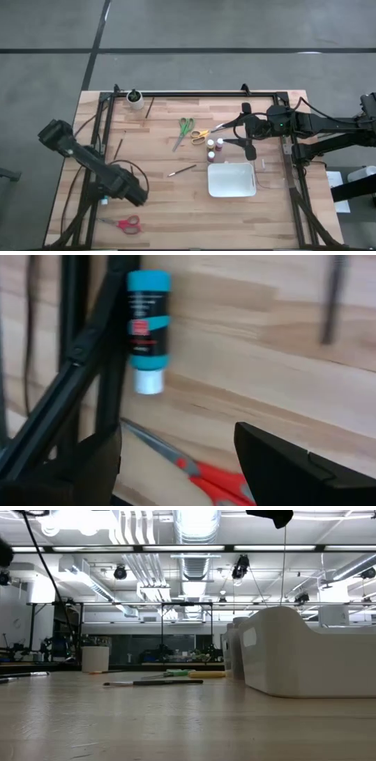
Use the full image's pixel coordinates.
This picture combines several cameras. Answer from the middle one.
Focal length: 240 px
Query: Should you shift left or right to be lined up with the teal paint bottle at (146, 328)?
Result: Left, judging by the image.
Query: Please estimate the fingertips' distance from the black frame rail at (79, 365).
Result: Approximately 12.4 centimeters.
Query: What's the camera's distance to the teal paint bottle at (146, 328)?
Result: That's 21.5 centimeters.
